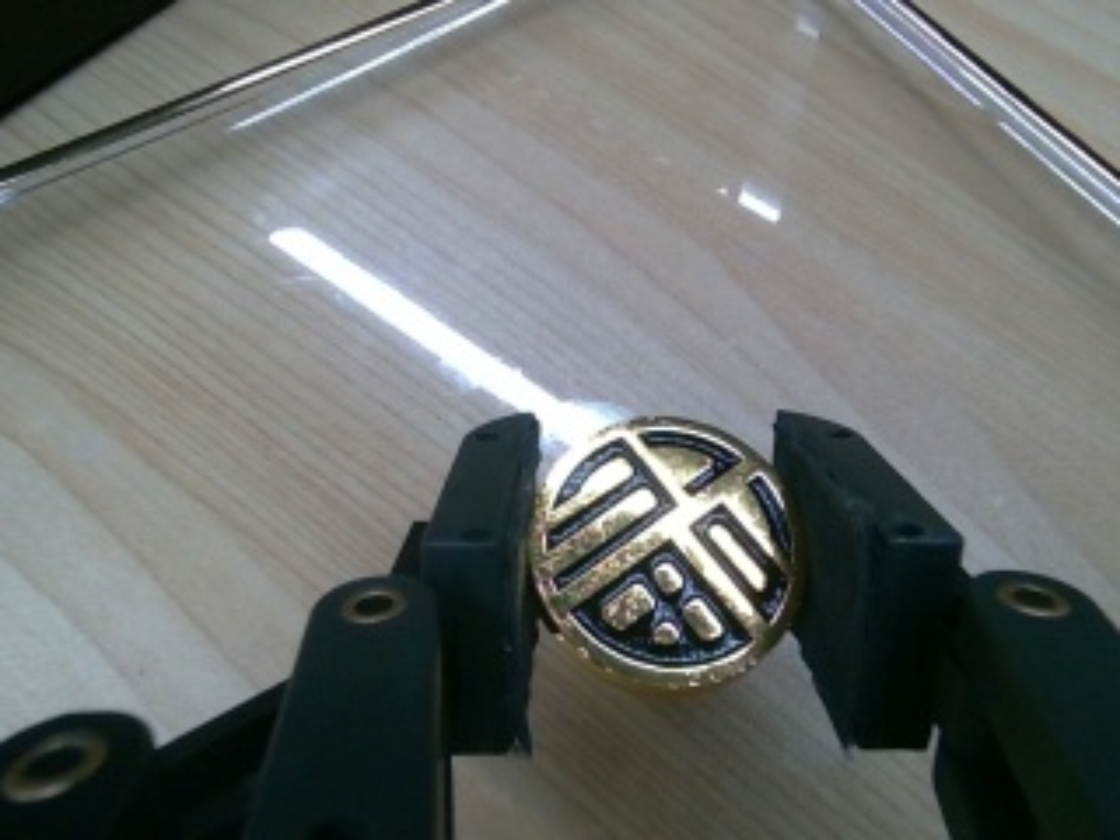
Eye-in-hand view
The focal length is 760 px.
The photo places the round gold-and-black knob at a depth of 77mm.
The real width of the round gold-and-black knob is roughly 27mm.
